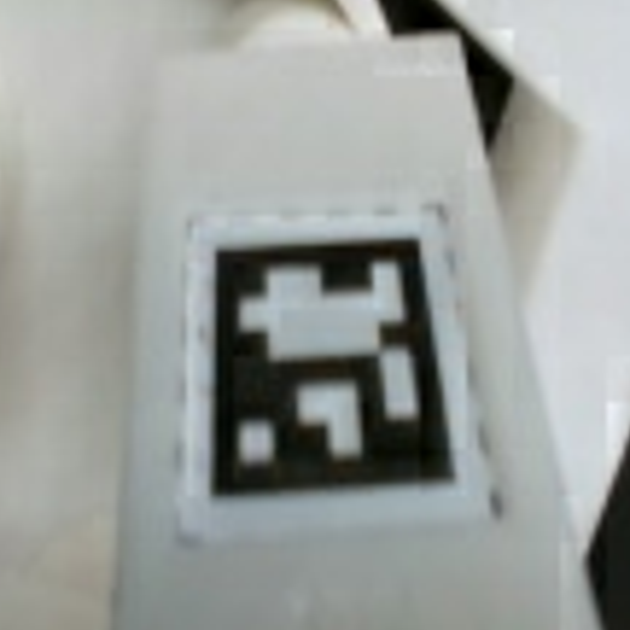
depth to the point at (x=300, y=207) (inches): 3.5
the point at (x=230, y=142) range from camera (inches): 3.6
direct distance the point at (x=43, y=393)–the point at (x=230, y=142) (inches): 2.7
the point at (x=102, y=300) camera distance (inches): 5.8
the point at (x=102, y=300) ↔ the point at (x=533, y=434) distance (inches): 3.5
